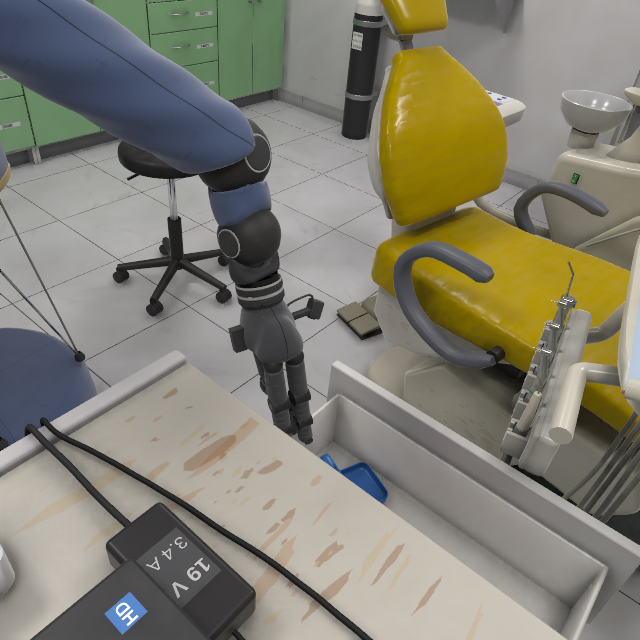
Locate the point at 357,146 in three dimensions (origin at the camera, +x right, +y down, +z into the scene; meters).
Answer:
(0.237, -1.095, 3.554)

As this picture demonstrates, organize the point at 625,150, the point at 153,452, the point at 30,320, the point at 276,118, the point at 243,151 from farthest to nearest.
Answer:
the point at 276,118 > the point at 30,320 > the point at 625,150 > the point at 243,151 > the point at 153,452

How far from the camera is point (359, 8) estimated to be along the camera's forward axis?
10.500 feet

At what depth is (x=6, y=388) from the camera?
4.787 ft

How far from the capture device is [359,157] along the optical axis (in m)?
3.414

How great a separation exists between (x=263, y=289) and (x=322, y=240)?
6.366 feet

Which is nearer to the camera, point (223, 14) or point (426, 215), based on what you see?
point (426, 215)

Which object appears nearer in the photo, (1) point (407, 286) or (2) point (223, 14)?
(1) point (407, 286)

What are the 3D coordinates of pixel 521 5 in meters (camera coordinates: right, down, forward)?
(1.021, -1.594, 2.855)

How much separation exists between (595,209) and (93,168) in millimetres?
2462

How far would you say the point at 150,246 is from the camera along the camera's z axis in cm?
242.4

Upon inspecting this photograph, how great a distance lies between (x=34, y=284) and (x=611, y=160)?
2.077 metres

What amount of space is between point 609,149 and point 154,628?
2040 mm

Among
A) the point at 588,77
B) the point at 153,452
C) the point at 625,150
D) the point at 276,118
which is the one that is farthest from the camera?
the point at 276,118

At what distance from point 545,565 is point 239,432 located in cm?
51.1

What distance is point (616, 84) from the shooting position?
273.8cm

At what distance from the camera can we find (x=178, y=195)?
2.819 meters

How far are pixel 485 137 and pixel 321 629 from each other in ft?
4.874

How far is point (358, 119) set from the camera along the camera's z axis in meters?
3.555

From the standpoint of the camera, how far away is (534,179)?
3.188m

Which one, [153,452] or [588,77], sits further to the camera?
[588,77]

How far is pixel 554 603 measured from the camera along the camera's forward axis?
788 millimetres

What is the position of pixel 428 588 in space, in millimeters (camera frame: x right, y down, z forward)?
(84, 208, 437)
